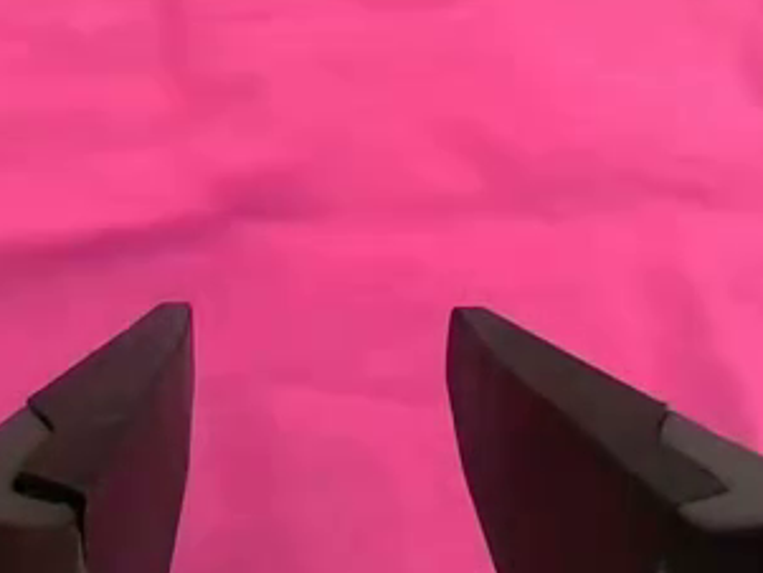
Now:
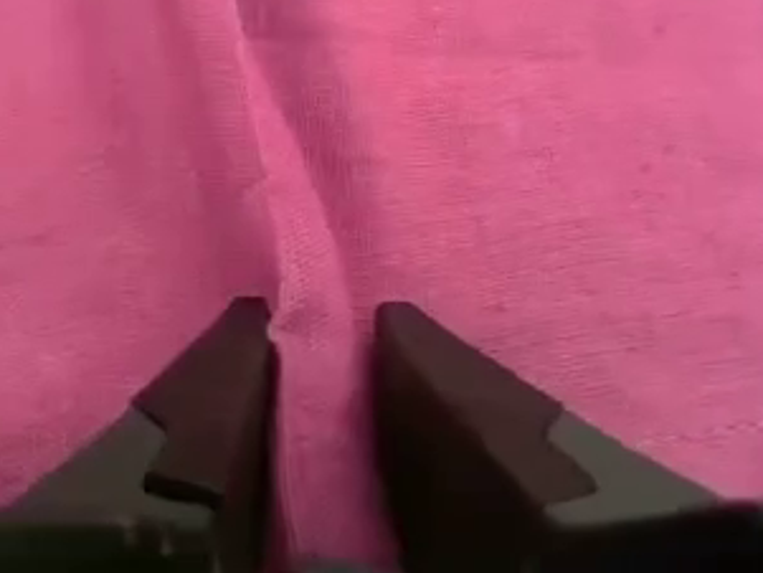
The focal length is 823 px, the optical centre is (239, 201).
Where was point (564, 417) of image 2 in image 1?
on the gripper
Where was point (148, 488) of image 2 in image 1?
on the gripper
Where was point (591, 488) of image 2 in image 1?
on the gripper
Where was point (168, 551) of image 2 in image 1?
on the gripper
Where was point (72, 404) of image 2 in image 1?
out of view
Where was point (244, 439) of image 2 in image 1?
on the gripper
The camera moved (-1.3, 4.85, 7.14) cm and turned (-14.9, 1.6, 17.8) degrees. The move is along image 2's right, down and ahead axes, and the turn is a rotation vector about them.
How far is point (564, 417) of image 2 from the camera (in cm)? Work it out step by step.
Same point in image 1: it moves with the camera, so can't triangulate
Depth ≈ 7.2 cm
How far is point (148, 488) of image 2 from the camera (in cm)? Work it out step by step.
Same point in image 1: it moves with the camera, so can't triangulate
Depth ≈ 6.0 cm
